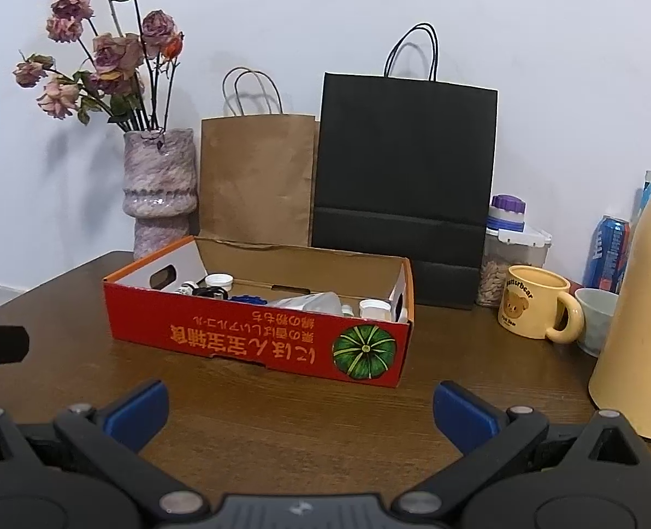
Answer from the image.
Q1. depth check: the spot at [224, 82] vs the spot at [251, 337], which is farther
A1. the spot at [224, 82]

Q2. Which of the spot at [28, 280] or the spot at [56, 458] is the shorter distance from the camera?
A2. the spot at [56, 458]

Q3. Compare the depth of the spot at [180, 69] and the spot at [414, 361]. Which is farther?
A3. the spot at [180, 69]

Q4. Please report the distance between the lens and the spot at [132, 143].
A4. 0.600 m

Q5. How much distance lies between the spot at [414, 361] and the spot at [180, 69], point to point?
A5. 0.656 m

Q6. Determine the distance from the spot at [224, 82] to the spot at [28, 280].
A6. 0.765 m

